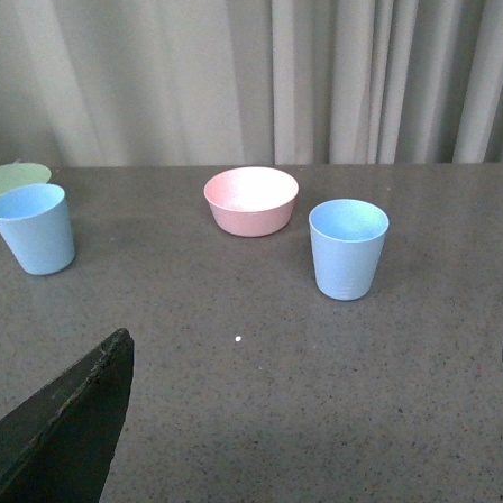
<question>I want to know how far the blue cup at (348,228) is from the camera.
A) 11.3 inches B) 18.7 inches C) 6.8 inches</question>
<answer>B)</answer>
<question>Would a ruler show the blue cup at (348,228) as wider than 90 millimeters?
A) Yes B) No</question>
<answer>B)</answer>
